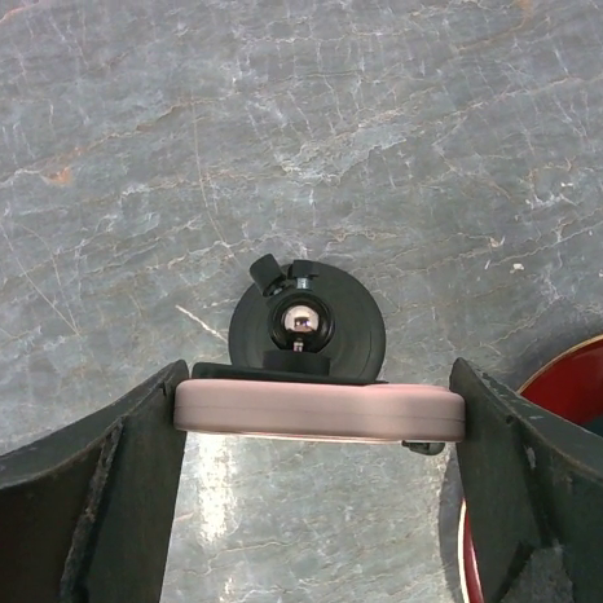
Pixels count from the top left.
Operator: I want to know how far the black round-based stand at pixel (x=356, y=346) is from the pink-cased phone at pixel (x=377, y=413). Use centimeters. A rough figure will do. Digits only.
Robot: 23
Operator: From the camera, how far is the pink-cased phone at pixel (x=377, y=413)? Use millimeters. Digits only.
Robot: 125
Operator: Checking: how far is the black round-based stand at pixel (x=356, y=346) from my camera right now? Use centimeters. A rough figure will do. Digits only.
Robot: 36
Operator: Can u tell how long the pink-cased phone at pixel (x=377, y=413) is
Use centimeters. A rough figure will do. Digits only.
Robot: 7
